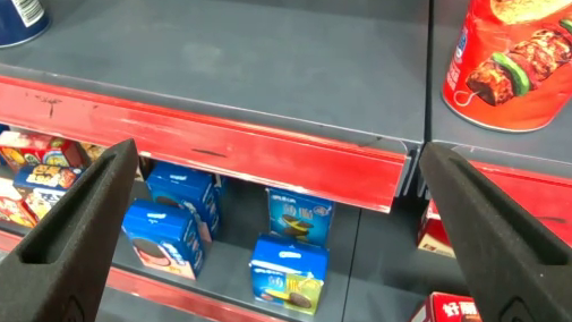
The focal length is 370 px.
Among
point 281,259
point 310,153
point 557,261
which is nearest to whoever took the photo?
point 557,261

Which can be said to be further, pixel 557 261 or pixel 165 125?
pixel 165 125

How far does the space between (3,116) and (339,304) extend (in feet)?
1.70

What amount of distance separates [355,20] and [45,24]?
0.28 metres

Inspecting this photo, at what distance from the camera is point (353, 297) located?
0.61 m

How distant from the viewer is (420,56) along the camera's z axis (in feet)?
0.96

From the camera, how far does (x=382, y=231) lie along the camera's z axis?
67.8 centimetres

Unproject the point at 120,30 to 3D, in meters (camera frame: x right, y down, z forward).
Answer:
(-0.149, -0.118, 0.324)

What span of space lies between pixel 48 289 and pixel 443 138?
8.93 inches

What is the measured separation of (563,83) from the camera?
0.21 metres

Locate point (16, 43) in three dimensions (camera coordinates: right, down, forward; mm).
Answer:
(-238, -104, 308)

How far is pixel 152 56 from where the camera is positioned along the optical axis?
0.30 m

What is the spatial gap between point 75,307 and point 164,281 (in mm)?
583

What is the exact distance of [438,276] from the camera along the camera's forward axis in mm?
629

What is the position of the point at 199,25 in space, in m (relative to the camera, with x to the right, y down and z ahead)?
(-0.077, -0.121, 0.326)

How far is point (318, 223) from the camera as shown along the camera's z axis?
589 millimetres

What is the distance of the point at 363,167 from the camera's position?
9.69 inches

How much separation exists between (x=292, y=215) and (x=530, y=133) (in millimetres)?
390

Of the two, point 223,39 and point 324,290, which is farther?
point 324,290

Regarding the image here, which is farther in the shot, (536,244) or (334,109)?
(334,109)

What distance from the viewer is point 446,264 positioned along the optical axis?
641 millimetres

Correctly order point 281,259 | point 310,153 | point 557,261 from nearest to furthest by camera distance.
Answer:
point 557,261 → point 310,153 → point 281,259
